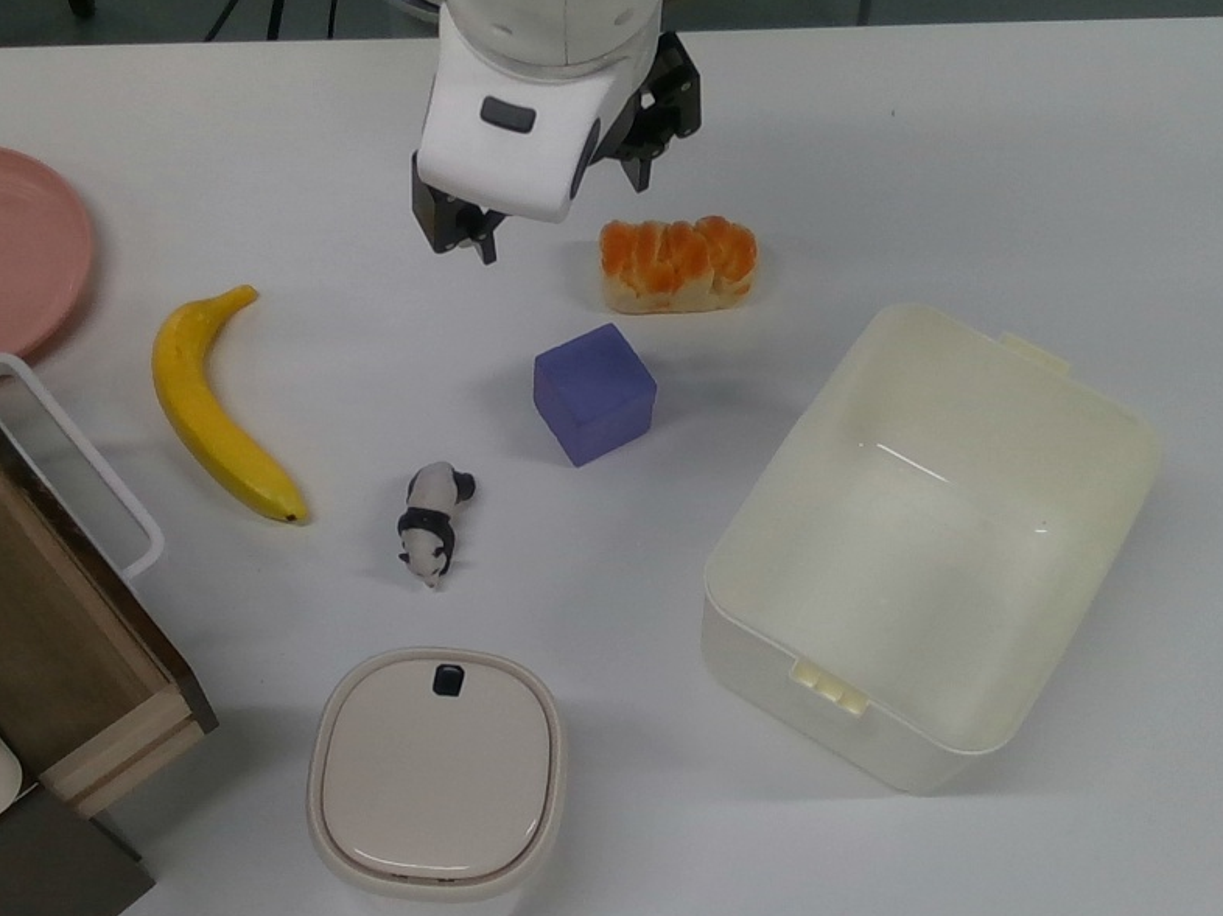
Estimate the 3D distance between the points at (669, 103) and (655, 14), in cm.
12.8
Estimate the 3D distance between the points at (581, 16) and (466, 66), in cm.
5.6
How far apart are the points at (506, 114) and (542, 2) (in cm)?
5.5
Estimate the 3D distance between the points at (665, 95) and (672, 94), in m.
0.007
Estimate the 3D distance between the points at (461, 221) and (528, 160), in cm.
15.6
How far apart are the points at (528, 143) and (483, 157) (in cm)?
1.9
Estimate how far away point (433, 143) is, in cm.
54.9
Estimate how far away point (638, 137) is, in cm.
69.2
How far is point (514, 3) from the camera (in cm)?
50.4
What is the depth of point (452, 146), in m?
0.547
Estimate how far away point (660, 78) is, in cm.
66.1
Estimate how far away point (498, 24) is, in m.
0.521
